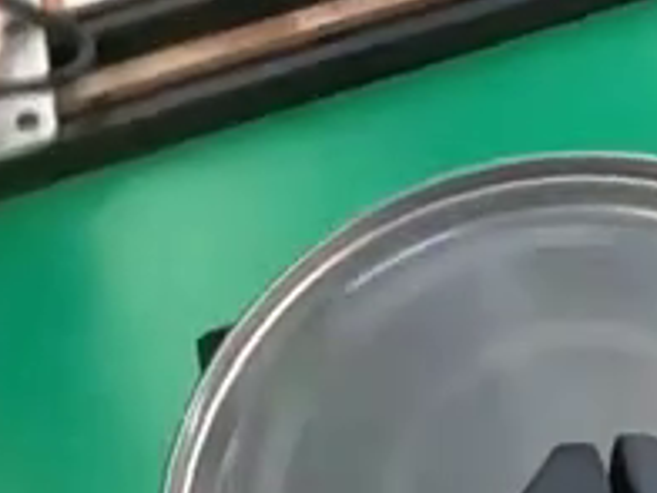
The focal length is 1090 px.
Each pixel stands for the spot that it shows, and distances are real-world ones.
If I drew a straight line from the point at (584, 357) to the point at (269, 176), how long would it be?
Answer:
The point at (584, 357) and the point at (269, 176) sit about 30.6 cm from each other.
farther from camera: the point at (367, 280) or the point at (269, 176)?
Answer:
Checking the point at (367, 280) against the point at (269, 176), the farther from the camera turns out to be the point at (269, 176).
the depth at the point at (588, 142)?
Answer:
Seen from the camera, the point at (588, 142) lies at a depth of 39.5 cm.
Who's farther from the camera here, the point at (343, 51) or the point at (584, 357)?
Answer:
Of the point at (343, 51) and the point at (584, 357), the more distant from the viewpoint is the point at (343, 51).
